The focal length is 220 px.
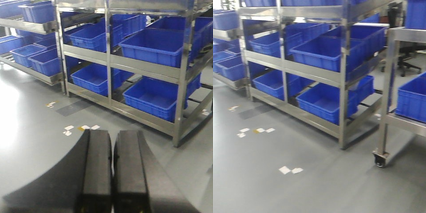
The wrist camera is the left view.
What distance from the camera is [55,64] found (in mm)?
2272

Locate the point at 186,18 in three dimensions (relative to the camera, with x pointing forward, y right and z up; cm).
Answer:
(118.6, 43.4, 48.1)

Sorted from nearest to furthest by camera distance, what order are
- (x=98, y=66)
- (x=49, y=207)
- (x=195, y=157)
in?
(x=49, y=207) → (x=195, y=157) → (x=98, y=66)

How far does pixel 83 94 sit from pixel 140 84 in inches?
22.23

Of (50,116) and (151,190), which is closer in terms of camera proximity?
(151,190)

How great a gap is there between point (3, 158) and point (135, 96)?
3.535 feet

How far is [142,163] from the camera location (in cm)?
8.7

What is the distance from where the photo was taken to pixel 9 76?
2892 mm

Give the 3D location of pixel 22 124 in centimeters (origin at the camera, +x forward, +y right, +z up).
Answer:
(185.2, -69.8, -14.6)

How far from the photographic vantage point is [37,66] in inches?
92.05

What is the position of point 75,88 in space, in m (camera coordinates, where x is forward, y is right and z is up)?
(2.158, -0.309, 0.172)

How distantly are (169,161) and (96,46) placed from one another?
1044mm

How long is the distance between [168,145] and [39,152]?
90.5 centimetres

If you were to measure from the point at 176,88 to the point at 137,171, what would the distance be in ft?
5.78

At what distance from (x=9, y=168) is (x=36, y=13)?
1418 millimetres

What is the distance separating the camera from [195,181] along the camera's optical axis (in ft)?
4.28

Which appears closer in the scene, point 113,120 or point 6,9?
point 113,120

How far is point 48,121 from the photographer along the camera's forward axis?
1.89 meters

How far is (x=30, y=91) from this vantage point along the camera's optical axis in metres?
2.44

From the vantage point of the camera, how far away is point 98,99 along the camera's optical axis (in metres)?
1.96

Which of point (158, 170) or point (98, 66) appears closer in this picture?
point (158, 170)

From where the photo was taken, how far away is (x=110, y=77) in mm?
1774

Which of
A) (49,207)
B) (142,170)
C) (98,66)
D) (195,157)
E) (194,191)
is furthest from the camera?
(98,66)
